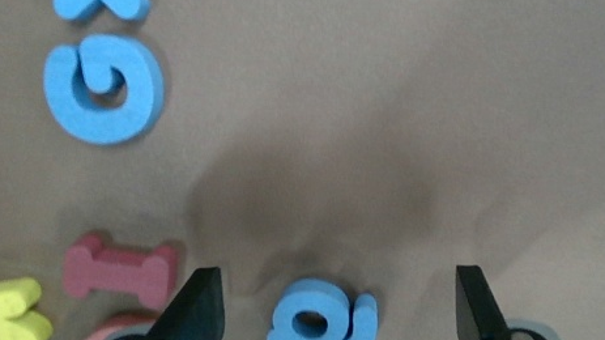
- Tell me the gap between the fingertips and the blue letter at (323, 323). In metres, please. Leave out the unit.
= 0.015
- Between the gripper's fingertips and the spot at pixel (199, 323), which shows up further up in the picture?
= the gripper's fingertips
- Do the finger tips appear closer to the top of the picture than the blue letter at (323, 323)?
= yes
